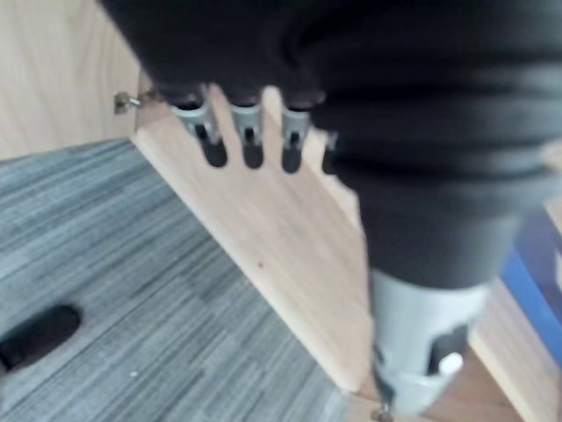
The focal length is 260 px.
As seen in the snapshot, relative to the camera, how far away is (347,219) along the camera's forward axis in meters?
0.804

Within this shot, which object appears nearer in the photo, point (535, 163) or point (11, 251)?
point (535, 163)

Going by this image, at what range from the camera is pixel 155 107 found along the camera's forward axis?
536 millimetres

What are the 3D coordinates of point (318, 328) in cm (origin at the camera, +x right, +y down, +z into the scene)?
(7.7, 27.3, 65.6)

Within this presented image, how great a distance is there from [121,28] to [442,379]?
0.410 feet

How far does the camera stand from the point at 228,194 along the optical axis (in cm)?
63.5

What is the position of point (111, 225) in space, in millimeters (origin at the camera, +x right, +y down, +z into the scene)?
(-370, 16, 561)

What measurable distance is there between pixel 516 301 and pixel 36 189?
0.857 meters

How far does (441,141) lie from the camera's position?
0.136ft

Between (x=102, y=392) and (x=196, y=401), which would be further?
(x=196, y=401)

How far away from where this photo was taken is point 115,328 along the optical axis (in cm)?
51.4

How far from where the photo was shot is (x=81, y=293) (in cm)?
50.4

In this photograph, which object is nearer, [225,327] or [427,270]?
[427,270]

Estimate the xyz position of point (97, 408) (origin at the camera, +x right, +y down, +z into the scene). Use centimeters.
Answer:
(-33.5, 33.8, 46.7)

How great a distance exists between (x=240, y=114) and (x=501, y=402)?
0.629m

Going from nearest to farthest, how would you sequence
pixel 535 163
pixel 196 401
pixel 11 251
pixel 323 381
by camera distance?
pixel 535 163 < pixel 11 251 < pixel 196 401 < pixel 323 381

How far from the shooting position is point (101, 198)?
56.7 cm

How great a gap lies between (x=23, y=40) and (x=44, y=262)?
14.98 inches

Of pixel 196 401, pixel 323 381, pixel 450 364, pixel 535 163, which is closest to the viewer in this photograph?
pixel 535 163

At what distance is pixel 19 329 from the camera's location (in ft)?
1.464

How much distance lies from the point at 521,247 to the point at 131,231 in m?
0.701

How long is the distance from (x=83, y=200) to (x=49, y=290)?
0.181m

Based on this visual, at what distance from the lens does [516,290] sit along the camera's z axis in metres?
0.387
